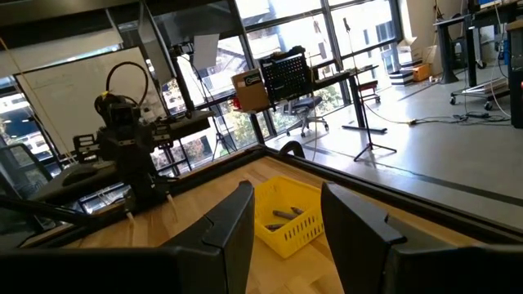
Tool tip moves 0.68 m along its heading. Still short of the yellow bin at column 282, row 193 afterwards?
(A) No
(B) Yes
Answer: A
